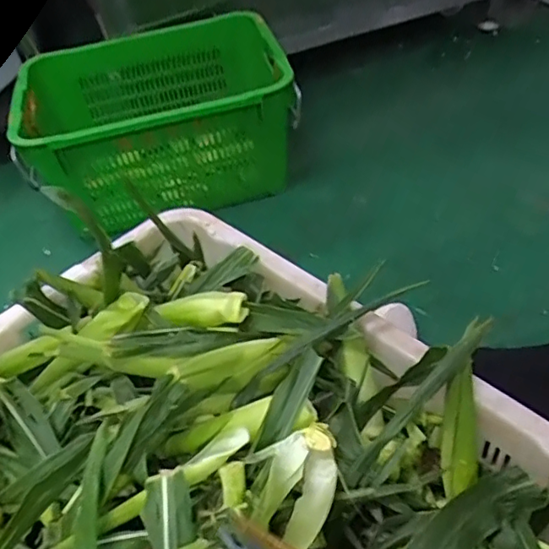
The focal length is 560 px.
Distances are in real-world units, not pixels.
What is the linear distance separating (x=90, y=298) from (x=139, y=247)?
0.337 ft

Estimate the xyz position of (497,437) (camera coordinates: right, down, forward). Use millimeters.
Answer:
(218, 160, 550)

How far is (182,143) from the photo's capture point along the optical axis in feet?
4.060

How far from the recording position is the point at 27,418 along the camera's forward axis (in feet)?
2.026

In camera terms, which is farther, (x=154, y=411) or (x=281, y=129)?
(x=281, y=129)

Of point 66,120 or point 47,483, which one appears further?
point 66,120

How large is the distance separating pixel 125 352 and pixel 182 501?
7.57 inches

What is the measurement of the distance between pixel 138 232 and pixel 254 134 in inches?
21.90

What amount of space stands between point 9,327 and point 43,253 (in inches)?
26.09

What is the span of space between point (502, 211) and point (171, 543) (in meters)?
0.888

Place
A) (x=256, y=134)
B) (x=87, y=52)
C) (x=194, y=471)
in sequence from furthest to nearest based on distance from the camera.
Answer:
(x=87, y=52), (x=256, y=134), (x=194, y=471)

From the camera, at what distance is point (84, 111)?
150.5 cm

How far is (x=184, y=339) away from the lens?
60.6 centimetres

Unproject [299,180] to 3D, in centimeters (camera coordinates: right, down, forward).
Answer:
(6.4, -24.2, 142.8)

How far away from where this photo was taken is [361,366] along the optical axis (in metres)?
0.591

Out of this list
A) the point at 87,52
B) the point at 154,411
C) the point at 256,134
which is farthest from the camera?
the point at 87,52

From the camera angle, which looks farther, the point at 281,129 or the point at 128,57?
the point at 128,57

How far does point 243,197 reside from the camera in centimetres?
140.3

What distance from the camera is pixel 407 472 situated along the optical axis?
578 millimetres

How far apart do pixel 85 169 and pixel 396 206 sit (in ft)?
2.364

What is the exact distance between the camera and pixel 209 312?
63.2 cm

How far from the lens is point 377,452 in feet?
1.715

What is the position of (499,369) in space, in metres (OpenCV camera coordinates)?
(0.270, 0.114, 0.673)
